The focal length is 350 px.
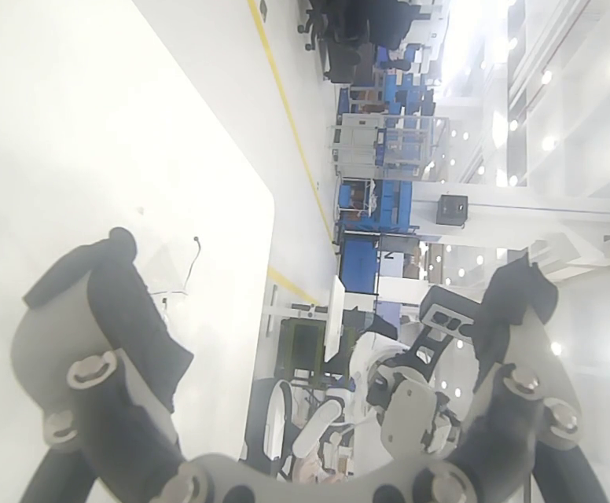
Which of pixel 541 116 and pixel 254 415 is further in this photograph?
pixel 541 116

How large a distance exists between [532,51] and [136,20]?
22.618 ft

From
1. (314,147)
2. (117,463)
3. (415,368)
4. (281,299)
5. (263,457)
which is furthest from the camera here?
(314,147)

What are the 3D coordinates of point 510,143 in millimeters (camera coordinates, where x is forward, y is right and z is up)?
(5794, 3523, 1840)

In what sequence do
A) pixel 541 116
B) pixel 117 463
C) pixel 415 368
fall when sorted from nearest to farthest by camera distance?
pixel 117 463
pixel 415 368
pixel 541 116

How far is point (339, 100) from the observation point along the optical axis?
6022 millimetres

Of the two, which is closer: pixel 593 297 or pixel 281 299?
pixel 281 299

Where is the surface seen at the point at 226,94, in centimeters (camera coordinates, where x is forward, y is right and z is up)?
(204.1, -43.9, 89.9)

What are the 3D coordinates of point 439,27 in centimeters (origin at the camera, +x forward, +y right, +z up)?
(414.3, 162.6, 268.3)

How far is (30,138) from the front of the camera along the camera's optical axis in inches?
10.20

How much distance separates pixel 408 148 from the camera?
5.840 m

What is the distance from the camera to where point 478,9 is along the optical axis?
18.165ft

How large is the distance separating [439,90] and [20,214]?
276.01 inches

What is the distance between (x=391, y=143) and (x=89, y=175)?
19.711 ft

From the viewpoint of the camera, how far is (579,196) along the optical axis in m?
4.846

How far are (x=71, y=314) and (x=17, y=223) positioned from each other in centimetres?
23.0

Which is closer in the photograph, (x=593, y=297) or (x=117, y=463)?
(x=117, y=463)

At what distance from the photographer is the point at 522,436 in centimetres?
7.1

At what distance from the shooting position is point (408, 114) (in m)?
5.902

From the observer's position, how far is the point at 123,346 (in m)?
0.084

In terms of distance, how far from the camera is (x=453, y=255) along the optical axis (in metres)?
6.381

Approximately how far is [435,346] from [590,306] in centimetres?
577.3

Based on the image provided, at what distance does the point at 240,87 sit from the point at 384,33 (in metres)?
2.251
